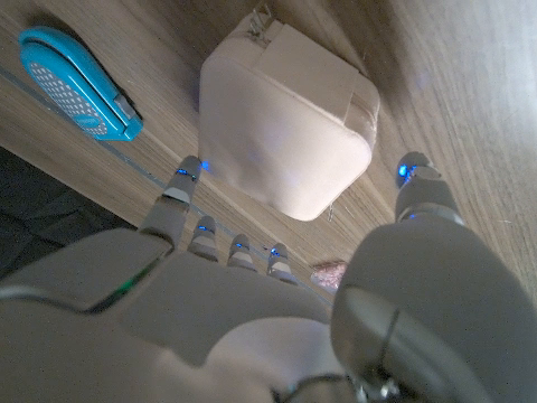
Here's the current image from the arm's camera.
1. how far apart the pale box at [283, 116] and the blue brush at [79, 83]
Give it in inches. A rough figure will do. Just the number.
7
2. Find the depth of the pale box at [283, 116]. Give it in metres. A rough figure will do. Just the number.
0.12
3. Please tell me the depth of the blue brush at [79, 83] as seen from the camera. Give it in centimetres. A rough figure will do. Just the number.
19
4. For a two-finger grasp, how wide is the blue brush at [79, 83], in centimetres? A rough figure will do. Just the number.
5
